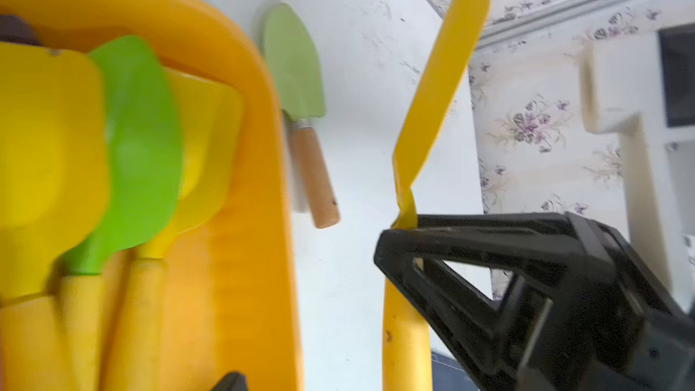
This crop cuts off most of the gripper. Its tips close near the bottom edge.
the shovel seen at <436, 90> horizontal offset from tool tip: Right: 16 mm
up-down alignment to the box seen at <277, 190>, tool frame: Down: 26 mm
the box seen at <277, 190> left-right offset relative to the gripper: Left: 70 mm
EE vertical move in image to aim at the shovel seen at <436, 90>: Up
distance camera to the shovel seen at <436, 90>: 142 mm
